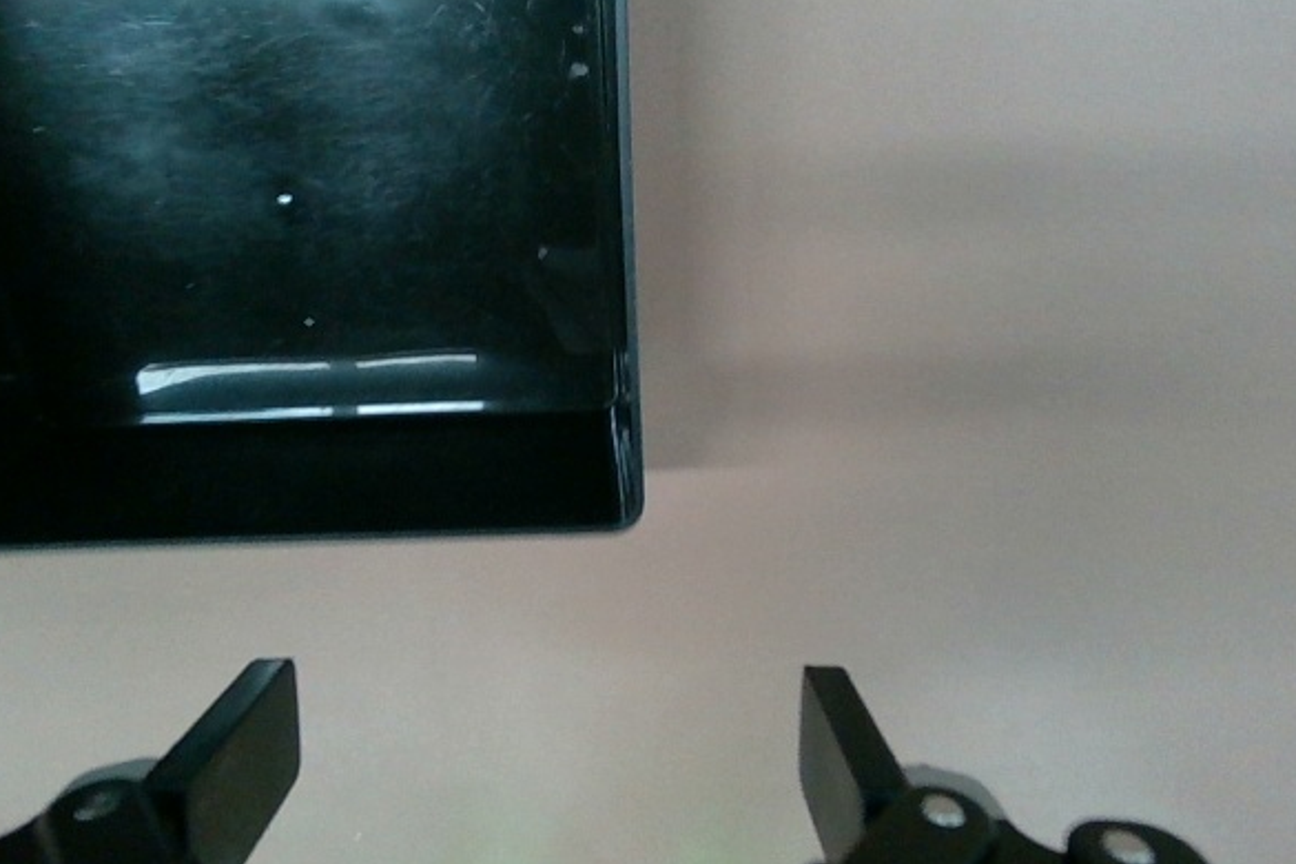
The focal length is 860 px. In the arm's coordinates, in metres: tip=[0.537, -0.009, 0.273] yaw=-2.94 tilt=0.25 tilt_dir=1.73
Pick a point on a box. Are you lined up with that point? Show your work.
Box: at (266, 238)
Going straight down, the gripper lands at: (591, 297)
Offset right in the picture ≈ -0.155 m
Offset up in the picture ≈ 0.031 m
Picture right, in the arm's axes = (cos(yaw), sin(yaw)) = (cos(-2.94), sin(-2.94)) = (-0.980, -0.200)
Picture up, in the arm's axes = (-sin(yaw), cos(yaw)) = (0.200, -0.980)
Move = offset right * picture right + offset up * picture up = -0.155 * (-0.980, -0.200) + 0.031 * (0.200, -0.980) = (0.158, 0.001) m
New position = tip + move = (0.537, -0.009) + (0.158, 0.001) = (0.695, -0.008) m
Distance to move = sqrt(0.158^2 + 0.001^2) = 0.158 m
Lined up (within 0.02 m)? 0.158 >= 0.02, so no
